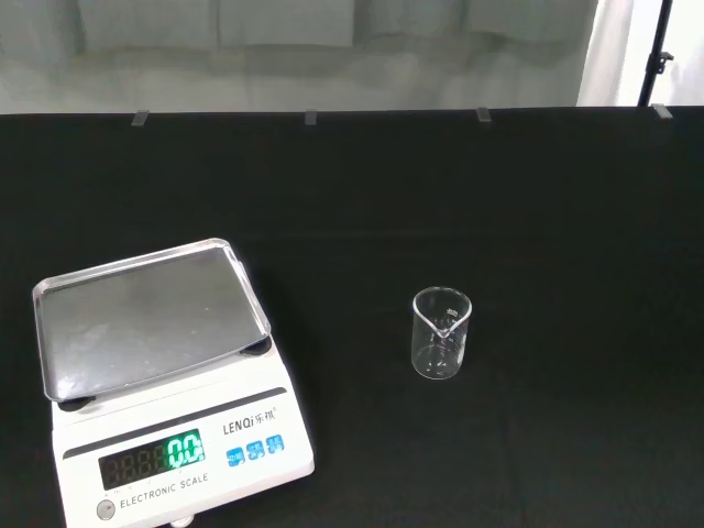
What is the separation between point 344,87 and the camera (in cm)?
117.0

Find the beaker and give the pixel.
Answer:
[440, 333]

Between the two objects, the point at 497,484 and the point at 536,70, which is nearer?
the point at 497,484

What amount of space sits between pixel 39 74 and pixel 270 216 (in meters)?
0.57

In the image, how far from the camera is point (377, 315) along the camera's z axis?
2.323 feet

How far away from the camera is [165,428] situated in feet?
1.76

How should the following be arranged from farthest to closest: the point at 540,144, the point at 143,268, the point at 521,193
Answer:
the point at 540,144, the point at 521,193, the point at 143,268

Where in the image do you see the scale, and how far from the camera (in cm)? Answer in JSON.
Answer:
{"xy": [157, 378], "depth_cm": 55.1}

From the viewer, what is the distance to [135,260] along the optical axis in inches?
25.93

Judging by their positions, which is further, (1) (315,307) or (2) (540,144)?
(2) (540,144)

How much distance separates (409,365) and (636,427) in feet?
0.69

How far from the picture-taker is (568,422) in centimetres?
60.6

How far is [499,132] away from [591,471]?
57.3 centimetres

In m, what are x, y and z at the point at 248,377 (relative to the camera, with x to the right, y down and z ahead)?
(-0.090, 0.095, 0.565)

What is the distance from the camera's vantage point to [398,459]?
0.58m

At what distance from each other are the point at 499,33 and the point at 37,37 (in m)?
0.75

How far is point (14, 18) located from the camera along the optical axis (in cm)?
106.7

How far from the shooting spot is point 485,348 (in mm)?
674

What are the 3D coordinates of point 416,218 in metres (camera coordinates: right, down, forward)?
(0.077, -0.059, 0.841)
